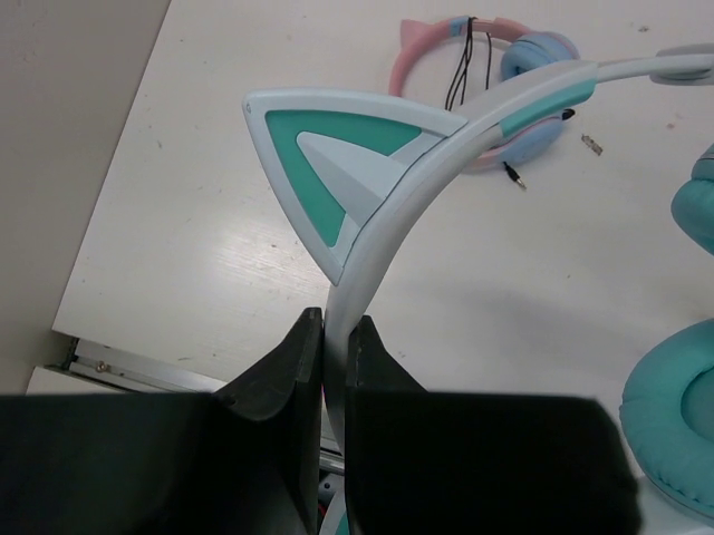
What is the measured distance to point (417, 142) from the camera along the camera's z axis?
115 mm

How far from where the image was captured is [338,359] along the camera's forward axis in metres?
0.118

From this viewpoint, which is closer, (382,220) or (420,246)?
(382,220)

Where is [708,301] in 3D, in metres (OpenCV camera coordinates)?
(0.405, 0.034, 0.498)

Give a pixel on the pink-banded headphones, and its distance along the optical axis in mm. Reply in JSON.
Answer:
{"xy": [468, 44], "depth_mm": 523}

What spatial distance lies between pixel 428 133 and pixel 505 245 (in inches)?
16.47

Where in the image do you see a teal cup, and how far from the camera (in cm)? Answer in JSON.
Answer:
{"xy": [677, 445], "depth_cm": 15.0}

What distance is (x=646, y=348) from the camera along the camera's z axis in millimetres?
491

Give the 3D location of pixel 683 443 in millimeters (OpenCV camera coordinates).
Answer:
(113, 59, 149)

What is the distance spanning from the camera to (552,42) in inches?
17.88

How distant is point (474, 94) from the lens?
0.523 meters

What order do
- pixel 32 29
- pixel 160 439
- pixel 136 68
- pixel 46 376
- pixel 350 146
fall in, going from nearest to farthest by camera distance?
pixel 160 439
pixel 350 146
pixel 32 29
pixel 46 376
pixel 136 68

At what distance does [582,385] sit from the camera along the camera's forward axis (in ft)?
1.595

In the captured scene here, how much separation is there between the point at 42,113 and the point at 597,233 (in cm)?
59.5

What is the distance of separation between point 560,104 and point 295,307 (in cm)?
40.8

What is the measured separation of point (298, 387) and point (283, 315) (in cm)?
41.5

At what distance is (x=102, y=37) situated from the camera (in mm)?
453

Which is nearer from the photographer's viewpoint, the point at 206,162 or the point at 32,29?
the point at 32,29

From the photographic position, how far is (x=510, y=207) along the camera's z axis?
50.9 cm
